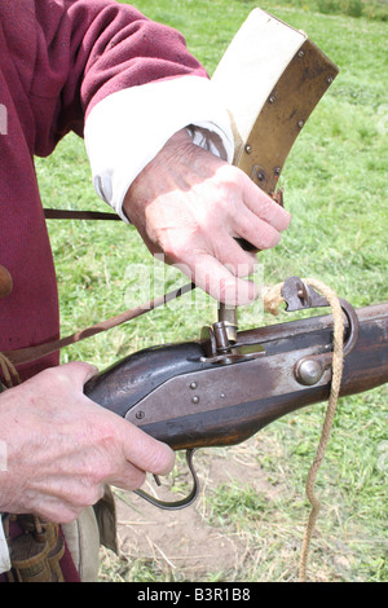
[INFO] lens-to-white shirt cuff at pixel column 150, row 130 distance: 69.0 centimeters
